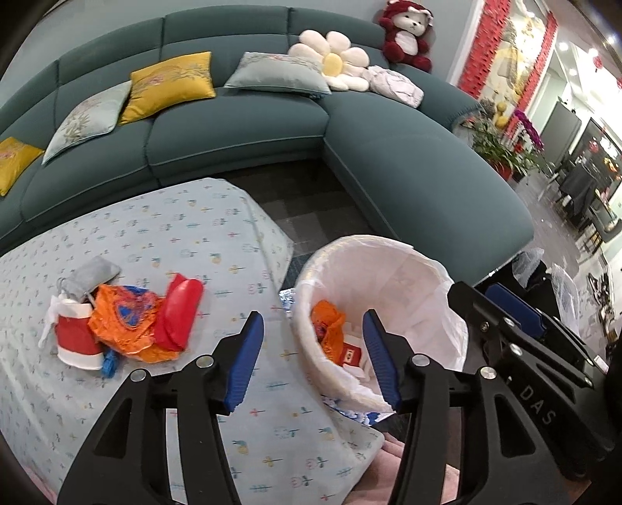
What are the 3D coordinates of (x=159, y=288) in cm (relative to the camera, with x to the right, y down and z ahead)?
(-21.1, 4.9, 28.1)

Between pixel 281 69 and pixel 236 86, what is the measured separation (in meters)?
0.197

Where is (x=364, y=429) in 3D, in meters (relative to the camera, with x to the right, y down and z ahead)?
(0.088, 0.298, 0.316)

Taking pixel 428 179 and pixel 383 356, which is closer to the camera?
pixel 383 356

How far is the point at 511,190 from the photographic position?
0.740 metres

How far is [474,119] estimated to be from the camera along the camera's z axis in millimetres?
1203

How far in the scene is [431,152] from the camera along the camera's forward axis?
2.336ft

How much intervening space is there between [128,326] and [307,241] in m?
0.760

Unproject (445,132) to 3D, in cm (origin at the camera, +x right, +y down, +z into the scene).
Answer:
(63.6, -57.2, 90.9)

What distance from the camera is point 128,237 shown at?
320 mm

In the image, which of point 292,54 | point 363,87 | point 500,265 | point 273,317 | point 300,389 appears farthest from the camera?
point 363,87

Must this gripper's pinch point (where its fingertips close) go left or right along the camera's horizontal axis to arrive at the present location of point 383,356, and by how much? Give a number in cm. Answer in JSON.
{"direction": "right", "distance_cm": 2.9}

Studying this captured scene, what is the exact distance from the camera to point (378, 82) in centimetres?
107.6

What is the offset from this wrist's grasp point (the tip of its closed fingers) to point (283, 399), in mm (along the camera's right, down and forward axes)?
(-31, 129, 98)

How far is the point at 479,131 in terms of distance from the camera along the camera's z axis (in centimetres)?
126.6

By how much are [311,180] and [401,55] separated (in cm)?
115.4

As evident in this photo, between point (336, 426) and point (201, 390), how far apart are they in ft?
0.770

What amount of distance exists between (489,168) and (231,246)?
1054 millimetres

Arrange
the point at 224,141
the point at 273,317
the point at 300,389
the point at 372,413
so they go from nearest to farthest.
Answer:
the point at 300,389 → the point at 273,317 → the point at 372,413 → the point at 224,141

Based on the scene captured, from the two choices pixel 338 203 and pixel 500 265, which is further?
pixel 338 203

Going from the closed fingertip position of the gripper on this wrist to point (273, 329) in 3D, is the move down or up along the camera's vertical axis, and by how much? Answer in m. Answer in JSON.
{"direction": "down", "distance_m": 0.059}

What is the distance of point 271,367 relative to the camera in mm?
250

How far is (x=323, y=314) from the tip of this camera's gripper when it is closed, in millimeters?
328

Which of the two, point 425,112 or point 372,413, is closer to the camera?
point 372,413

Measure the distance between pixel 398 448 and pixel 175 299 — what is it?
421 millimetres

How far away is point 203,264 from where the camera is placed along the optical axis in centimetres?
31.6

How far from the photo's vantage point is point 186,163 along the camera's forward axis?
708 mm
